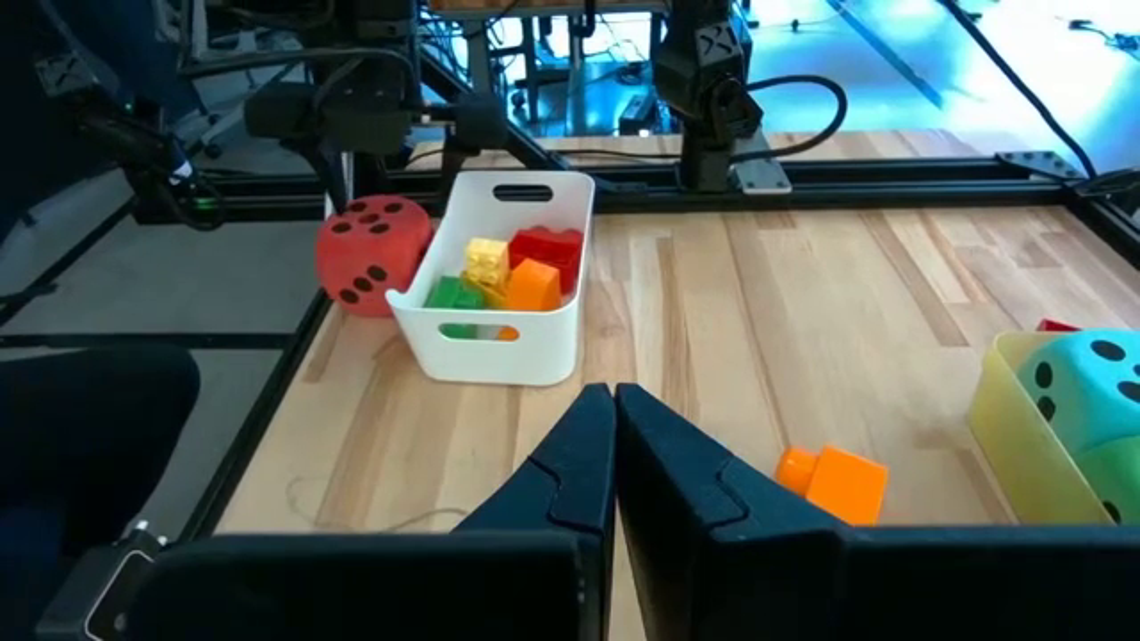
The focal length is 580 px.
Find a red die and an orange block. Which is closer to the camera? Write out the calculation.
Red die: pixel (374, 239), depth ≈ 46.3 cm
Orange block: pixel (838, 479), depth ≈ 33.5 cm
Comparison: 33.5 < 46.3
Answer: orange block
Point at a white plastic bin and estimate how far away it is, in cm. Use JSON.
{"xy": [537, 358], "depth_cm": 41.8}
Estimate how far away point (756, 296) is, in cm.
50.7
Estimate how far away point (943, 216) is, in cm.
58.5
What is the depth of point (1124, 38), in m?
3.211
